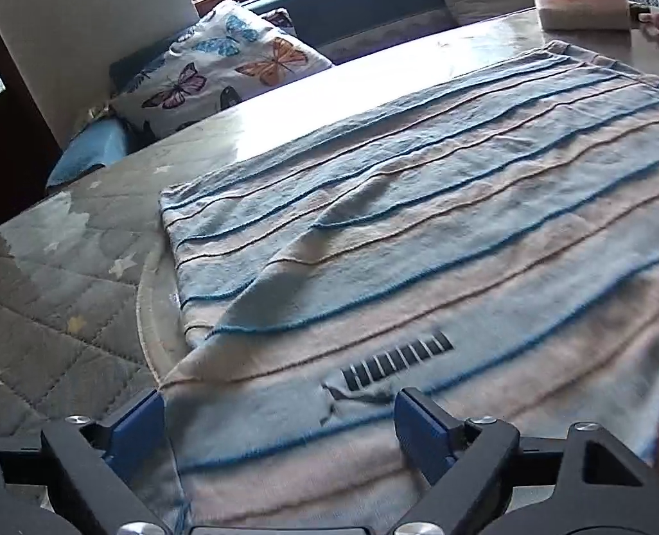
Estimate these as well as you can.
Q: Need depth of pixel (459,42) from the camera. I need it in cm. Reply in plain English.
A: Relative to the camera, pixel (459,42) sits at a depth of 53.2cm.
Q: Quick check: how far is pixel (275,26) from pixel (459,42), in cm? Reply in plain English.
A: The real-world distance between pixel (275,26) and pixel (459,42) is approximately 131.6cm.
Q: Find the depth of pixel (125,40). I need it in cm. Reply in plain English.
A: The camera is separated from pixel (125,40) by 164.3cm.
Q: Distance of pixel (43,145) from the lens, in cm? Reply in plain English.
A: Along the camera's viewing axis, pixel (43,145) is 180.1cm out.
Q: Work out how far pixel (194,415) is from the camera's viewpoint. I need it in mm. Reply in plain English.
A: Pixel (194,415) sits 181mm from the camera.
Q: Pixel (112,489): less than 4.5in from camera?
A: yes
